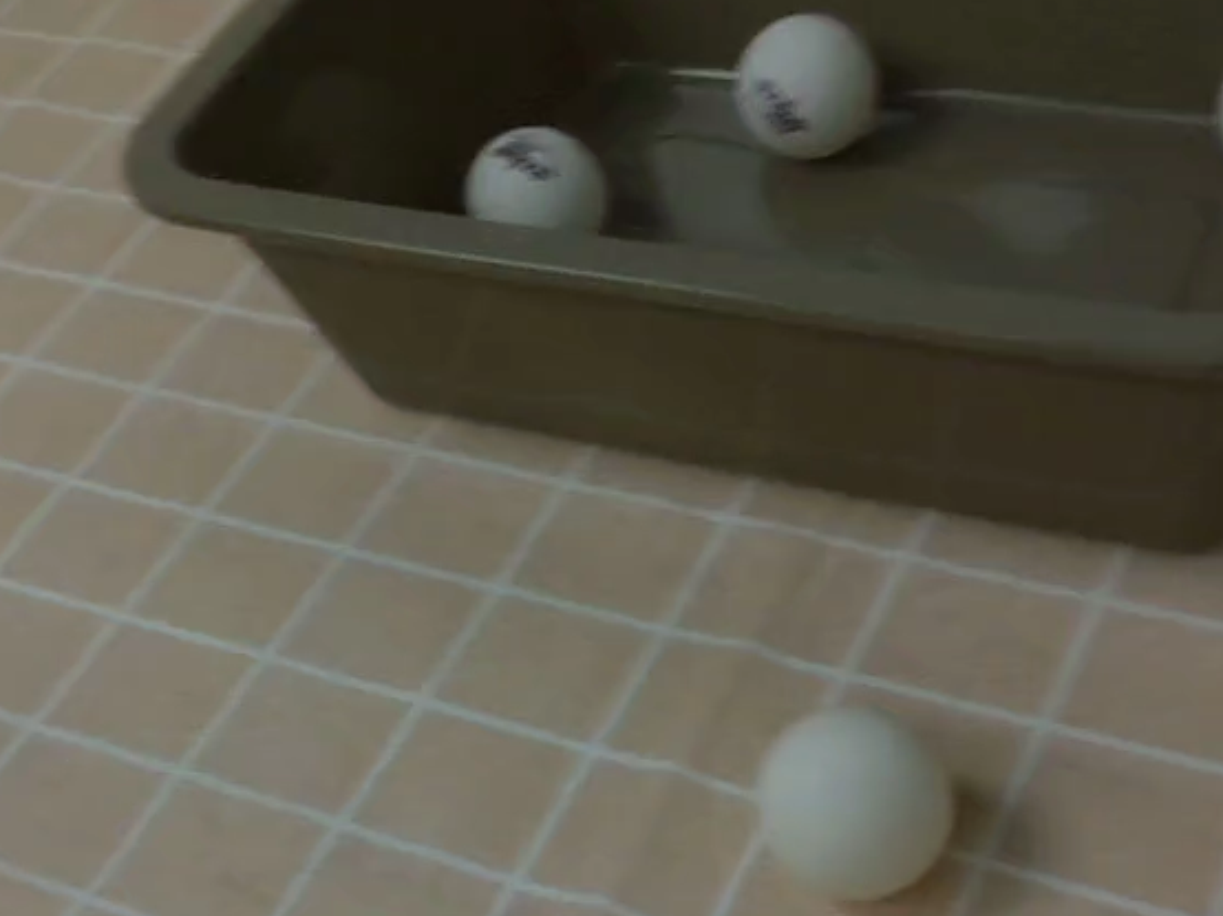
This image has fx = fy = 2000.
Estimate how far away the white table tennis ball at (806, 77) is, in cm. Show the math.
True size ≈ 4.1 cm
Endpoints: (806, 14), (806, 157)
Apparent size = 157 − 14 = 143 px
Distance from the camera = focal length × true size ÷ apparent size = 2000 × 4.1 ÷ 143 = 57.3 cm
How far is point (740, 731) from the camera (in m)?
0.48
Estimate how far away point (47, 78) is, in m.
0.77
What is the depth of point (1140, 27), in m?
0.57
